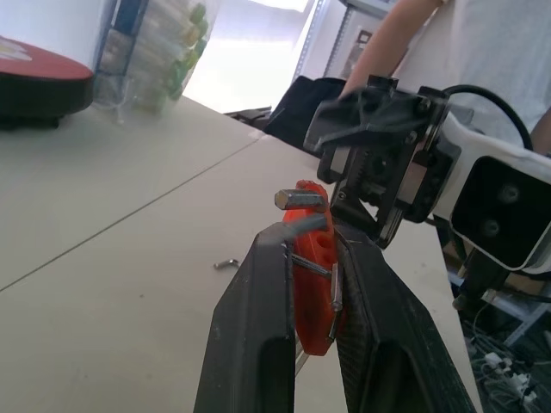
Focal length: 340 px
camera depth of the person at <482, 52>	28.2 inches
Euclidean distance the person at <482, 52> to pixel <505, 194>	29.2 inches
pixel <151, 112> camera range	22.8 inches
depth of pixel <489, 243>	6.0 inches
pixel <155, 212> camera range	14.1 inches
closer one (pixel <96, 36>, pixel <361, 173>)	pixel <361, 173>
